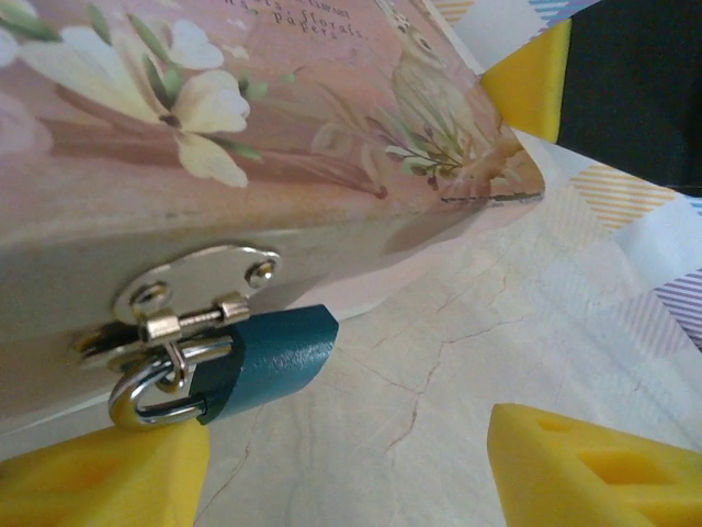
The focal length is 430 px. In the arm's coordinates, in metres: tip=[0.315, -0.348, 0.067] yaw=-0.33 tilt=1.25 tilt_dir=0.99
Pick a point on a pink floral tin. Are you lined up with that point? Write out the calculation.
Pink floral tin: pixel (275, 110)
Spot straight below the gripper: (249, 476)
Error right in the picture: about -0.043 m, ignoring height (the point only appears right of the landing spot because of the viewpoint)
Error up in the picture: about 0.031 m
Picture right, in the arm's axes = (cos(yaw), sin(yaw)) = (cos(-0.33), sin(-0.33)) = (0.946, -0.324)
Picture up, in the arm's axes = (-sin(yaw), cos(yaw)) = (0.324, 0.946)
Move = error right * picture right + error up * picture up = -0.043 * (0.946, -0.324) + 0.031 * (0.324, 0.946) = (-0.031, 0.043) m
New position = tip + move = (0.315, -0.348) + (-0.031, 0.043) = (0.284, -0.305) m
Length of the move = sqrt((-0.031)^2 + 0.043^2) = 0.053 m
Lined up (within 0.02 m)? 0.053 >= 0.02, so no
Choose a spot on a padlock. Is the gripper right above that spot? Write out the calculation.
Padlock: pixel (269, 356)
Spot straight below the gripper: (249, 476)
Error right in the picture: about -0.024 m, ignoring height (the point only appears right of the landing spot because of the viewpoint)
Error up in the picture: about 0.006 m
Picture right, in the arm's axes = (cos(yaw), sin(yaw)) = (cos(-0.33), sin(-0.33)) = (0.946, -0.324)
Picture up, in the arm's axes = (-sin(yaw), cos(yaw)) = (0.324, 0.946)
Move = error right * picture right + error up * picture up = -0.024 * (0.946, -0.324) + 0.006 * (0.324, 0.946) = (-0.021, 0.013) m
New position = tip + move = (0.315, -0.348) + (-0.021, 0.013) = (0.294, -0.335) m
Length of the move = sqrt((-0.021)^2 + 0.013^2) = 0.025 m
Lined up (within 0.02 m)? 0.025 >= 0.02, so no
